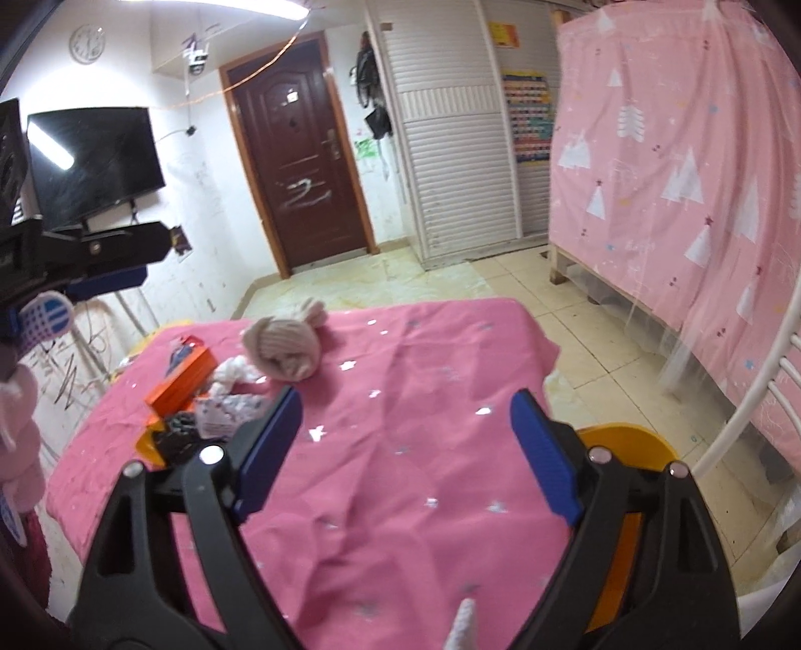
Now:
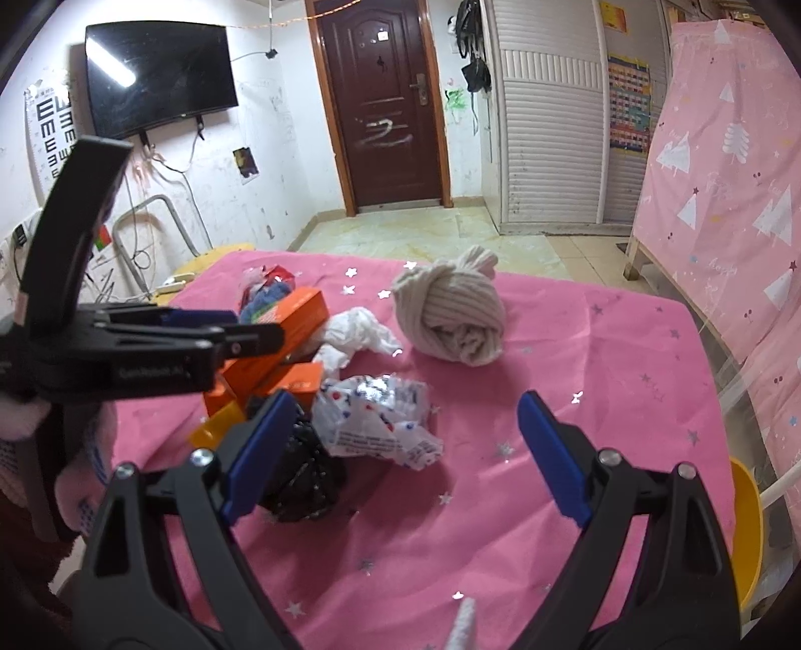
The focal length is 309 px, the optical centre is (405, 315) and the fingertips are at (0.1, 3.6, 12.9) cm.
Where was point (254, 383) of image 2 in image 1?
[172, 410]
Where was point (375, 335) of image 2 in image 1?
[243, 371]
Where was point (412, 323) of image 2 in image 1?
[255, 359]
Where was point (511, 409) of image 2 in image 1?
[324, 406]
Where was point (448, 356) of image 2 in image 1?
[283, 377]
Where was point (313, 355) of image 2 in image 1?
[208, 390]
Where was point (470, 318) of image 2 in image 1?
[284, 349]
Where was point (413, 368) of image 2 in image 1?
[270, 389]
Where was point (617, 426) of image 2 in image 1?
[405, 411]
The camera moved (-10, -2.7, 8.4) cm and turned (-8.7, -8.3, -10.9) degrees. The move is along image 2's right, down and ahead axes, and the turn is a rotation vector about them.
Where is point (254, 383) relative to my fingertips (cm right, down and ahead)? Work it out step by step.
Match in image 1: (172, 410)
Lens distortion: too large to triangulate
Depth by eye ~ 17.1 cm
Right of the camera ~ -9.4 cm
Down from the camera ~ 4.2 cm
Offset = (right, down, depth) - fingertips = (-9.4, 4.2, 17.1) - (0.1, 3.6, 12.9) = (-9.5, 0.6, 4.2) cm
Between the fingers? no
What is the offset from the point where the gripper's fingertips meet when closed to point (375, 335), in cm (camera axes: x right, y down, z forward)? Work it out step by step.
Match in image 1: (243, 371)
Lens distortion: too large to triangulate
Depth by eye ~ 20.3 cm
Right of the camera = (x - centre x) * depth / focal length = (375 - 405) * 20.3 / 309 = -2.0 cm
Down from the camera = (y - centre y) * depth / focal length = (335 - 315) * 20.3 / 309 = 1.3 cm
Offset = (right, down, depth) - fingertips = (-2.0, 1.3, 20.3) - (0.1, 3.6, 12.9) = (-2.1, -2.3, 7.4) cm
Between the fingers? no
